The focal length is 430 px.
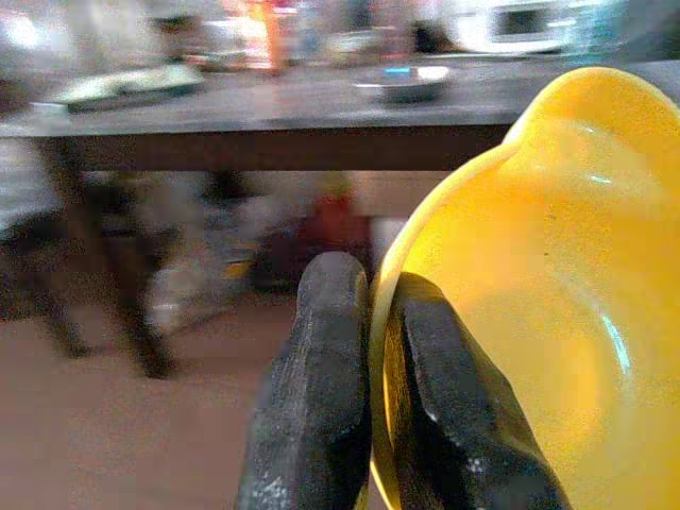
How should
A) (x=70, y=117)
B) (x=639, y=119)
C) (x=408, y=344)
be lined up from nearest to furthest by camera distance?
1. (x=408, y=344)
2. (x=639, y=119)
3. (x=70, y=117)

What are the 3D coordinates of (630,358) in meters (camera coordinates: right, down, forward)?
(0.096, 0.036, 0.143)

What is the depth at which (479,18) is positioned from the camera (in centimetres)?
87.5

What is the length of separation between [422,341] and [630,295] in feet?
0.369

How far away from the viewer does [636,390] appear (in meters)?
0.140

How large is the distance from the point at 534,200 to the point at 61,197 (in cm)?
98.3

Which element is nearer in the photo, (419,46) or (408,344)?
(408,344)

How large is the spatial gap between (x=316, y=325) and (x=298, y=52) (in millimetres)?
1087

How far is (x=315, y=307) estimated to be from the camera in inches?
2.92

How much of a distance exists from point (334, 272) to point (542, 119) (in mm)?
78

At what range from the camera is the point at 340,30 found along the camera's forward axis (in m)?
1.138

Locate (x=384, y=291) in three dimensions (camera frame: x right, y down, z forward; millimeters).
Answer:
(8, 8, 83)

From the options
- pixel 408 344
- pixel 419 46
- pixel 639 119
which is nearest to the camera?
pixel 408 344

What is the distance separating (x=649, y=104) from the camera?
117 millimetres

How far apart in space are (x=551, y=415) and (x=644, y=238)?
65mm

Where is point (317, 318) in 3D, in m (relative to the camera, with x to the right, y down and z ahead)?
(-0.004, 0.011, 0.071)

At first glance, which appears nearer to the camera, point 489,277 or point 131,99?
point 489,277

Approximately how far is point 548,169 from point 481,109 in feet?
1.583

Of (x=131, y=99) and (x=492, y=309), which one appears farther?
(x=131, y=99)

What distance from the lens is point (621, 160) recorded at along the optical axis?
134 millimetres

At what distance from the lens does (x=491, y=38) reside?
33.93 inches

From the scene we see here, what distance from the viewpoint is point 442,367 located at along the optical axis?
0.064m

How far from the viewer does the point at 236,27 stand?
3.331 feet
